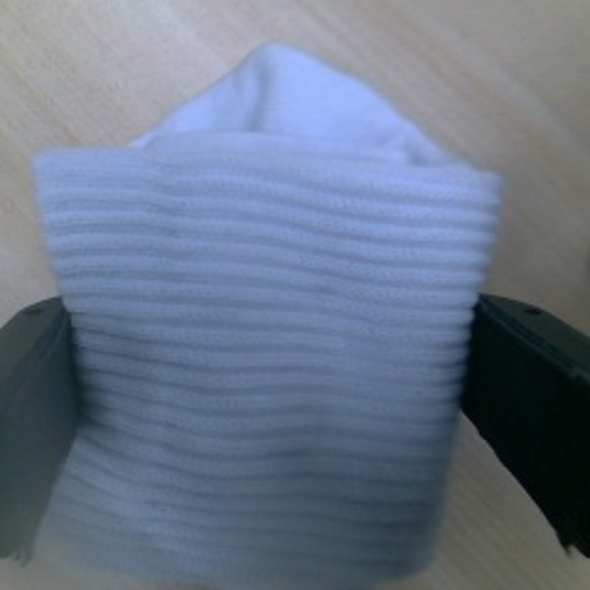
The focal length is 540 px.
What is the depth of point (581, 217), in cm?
11.6
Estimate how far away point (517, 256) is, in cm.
11.7
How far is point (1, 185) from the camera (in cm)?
12.3
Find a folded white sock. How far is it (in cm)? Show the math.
Pixel: (261, 382)
Endpoints: (72, 317), (470, 317)
Apparent span = 470 - 72 = 398 px
Actual span ≈ 6.6 cm
Distance = focal length × actual span / apparent span = 540 × 6.6 / 398 = 9.0 cm
